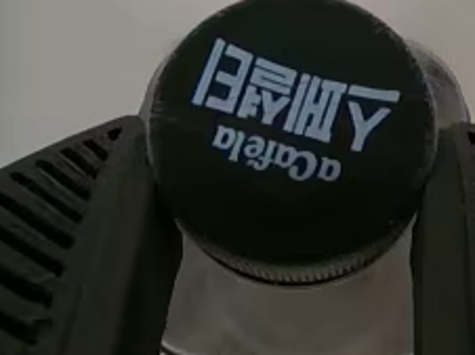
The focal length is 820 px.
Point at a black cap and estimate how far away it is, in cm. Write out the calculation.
Pixel: (293, 110)
Opposite edges: (150, 138), (434, 138)
Span in pixels = 434 - 150 = 284 px
Physical span ≈ 3.8 cm
Distance = focal length * physical span / span in pixels = 820 * 3.8 / 284 = 11.0 cm
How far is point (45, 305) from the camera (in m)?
0.09
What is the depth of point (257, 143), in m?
0.11
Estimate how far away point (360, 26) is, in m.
0.12
